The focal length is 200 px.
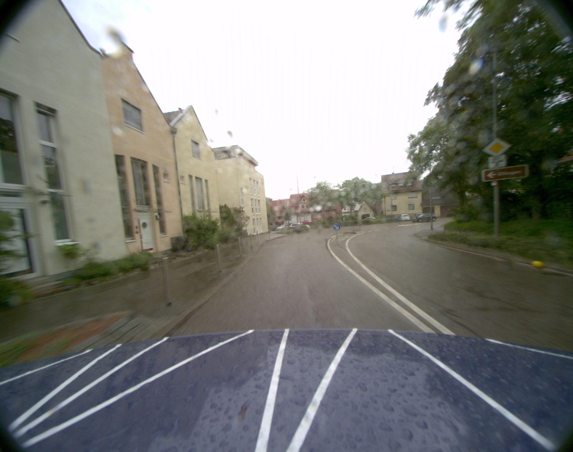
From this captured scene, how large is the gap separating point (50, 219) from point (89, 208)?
100cm

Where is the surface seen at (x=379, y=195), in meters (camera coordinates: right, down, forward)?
(18.87, -6.79, 41.35)

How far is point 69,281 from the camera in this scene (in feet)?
19.9

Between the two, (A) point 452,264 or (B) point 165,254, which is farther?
(B) point 165,254

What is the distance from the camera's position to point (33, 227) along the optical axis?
17.9 feet

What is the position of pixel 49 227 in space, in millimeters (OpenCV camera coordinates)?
(-6752, -26, 5703)

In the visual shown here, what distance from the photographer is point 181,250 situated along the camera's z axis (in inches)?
504

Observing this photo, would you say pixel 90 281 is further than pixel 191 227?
No

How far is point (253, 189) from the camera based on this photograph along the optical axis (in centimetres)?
2822

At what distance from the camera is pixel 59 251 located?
19.1ft

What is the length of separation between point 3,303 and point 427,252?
13.6 metres

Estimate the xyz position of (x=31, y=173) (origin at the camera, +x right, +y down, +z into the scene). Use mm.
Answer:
(-6903, -1482, 5424)

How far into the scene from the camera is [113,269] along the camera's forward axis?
6.89 meters

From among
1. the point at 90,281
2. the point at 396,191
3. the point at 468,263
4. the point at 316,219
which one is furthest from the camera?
the point at 316,219

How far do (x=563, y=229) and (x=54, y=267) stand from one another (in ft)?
59.8

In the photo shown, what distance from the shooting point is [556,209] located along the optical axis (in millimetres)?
9100

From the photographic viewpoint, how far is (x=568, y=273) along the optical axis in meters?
5.01

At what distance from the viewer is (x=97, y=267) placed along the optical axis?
6.58 m

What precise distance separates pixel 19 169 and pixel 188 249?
7725mm

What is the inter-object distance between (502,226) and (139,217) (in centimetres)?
1954

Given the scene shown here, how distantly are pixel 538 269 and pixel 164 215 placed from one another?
606 inches

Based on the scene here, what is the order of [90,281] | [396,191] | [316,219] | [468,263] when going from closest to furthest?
[90,281] → [468,263] → [396,191] → [316,219]

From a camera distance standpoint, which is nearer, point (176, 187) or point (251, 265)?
point (251, 265)
